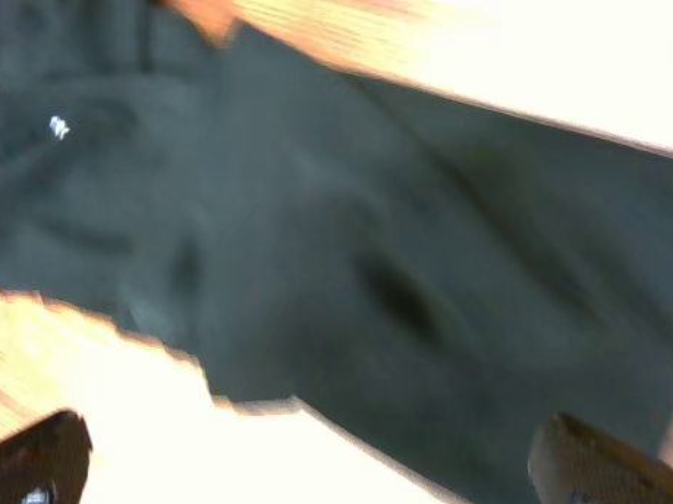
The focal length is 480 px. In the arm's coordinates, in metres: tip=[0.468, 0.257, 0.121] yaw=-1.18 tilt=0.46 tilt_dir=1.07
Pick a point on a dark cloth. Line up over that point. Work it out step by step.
Dark cloth: pixel (420, 261)
Where the gripper would land: (391, 322)
Gap right in the image ≈ 0.011 m
Gap up in the image ≈ 0.027 m
Image right, in the arm's axes = (cos(yaw), sin(yaw)) = (cos(-1.18), sin(-1.18)) = (0.381, -0.925)
Image up, in the arm's axes = (-sin(yaw), cos(yaw)) = (0.925, 0.381)
Move = gap right × image right + gap up × image up = 0.011 × (0.381, -0.925) + 0.027 × (0.925, 0.381) = (0.029, 0.000) m
New position = tip + move = (0.468, 0.257) + (0.029, 0.000) = (0.497, 0.257) m
Length of the move = √(0.029² + 0.000²) = 0.029 m
Lined up to begin with (within 0.02 m)? 0.029 ≥ 0.02, so no
